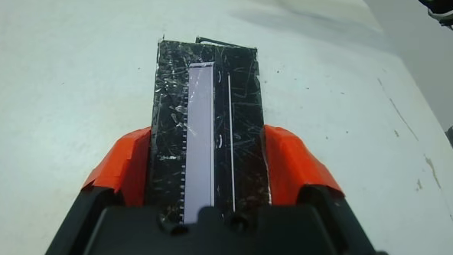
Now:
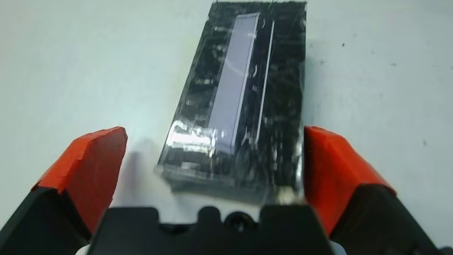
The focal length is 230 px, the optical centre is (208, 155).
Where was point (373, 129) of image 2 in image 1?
hidden
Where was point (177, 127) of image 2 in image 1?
moved
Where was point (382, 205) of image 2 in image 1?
on the gripper
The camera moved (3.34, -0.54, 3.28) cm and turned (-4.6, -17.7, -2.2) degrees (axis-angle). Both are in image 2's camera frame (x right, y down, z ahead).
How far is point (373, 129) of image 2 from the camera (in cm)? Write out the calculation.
In image 1: hidden, so can't triangulate
Depth by eye ~ 13.3 cm
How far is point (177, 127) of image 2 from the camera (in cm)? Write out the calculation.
In image 1: it moved, so can't triangulate
Depth by eye ~ 11.8 cm
